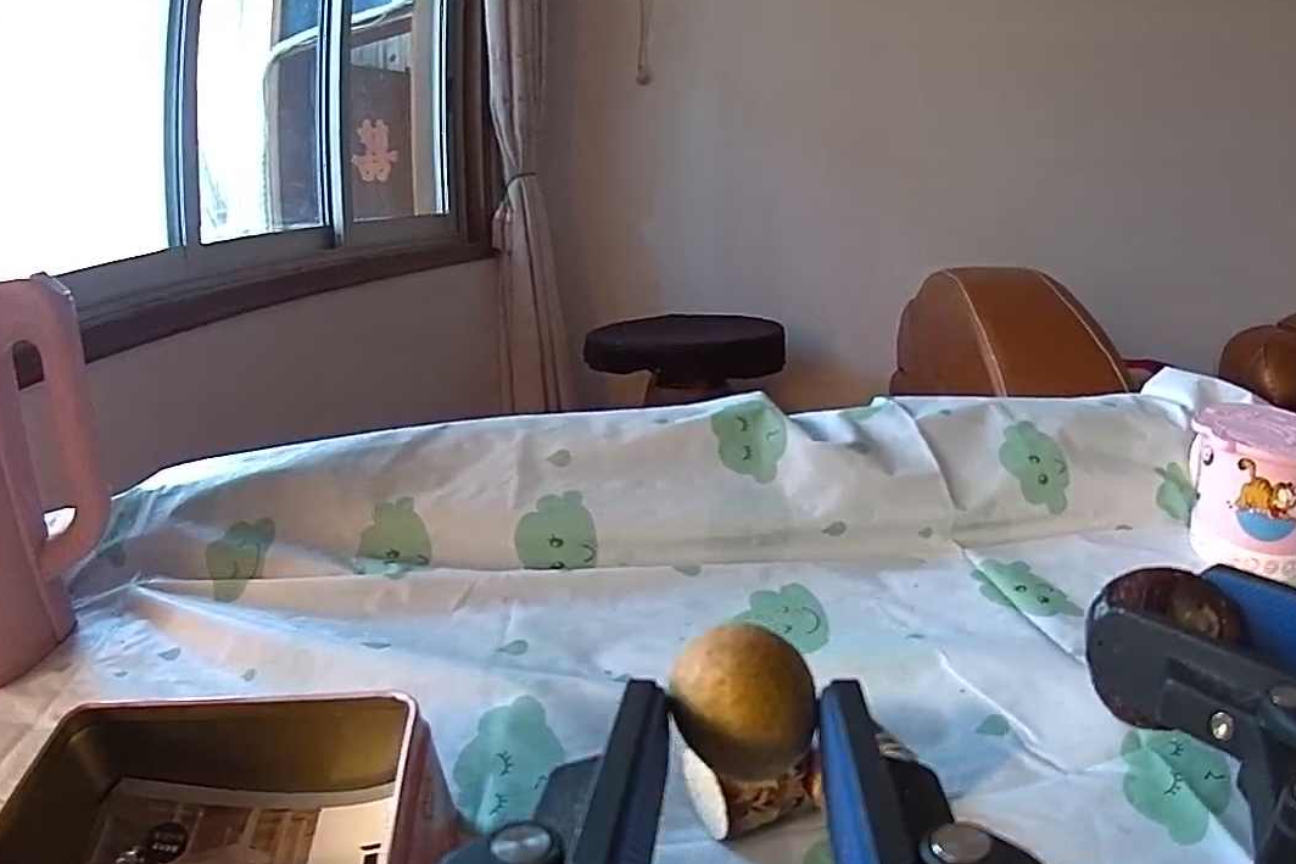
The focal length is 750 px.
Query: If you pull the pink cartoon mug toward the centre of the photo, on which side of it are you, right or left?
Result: Left.
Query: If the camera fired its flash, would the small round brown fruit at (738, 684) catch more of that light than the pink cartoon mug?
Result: Yes.
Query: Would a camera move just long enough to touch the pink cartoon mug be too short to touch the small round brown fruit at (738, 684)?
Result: No.
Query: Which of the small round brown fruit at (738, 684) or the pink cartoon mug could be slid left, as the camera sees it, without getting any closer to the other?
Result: The small round brown fruit.
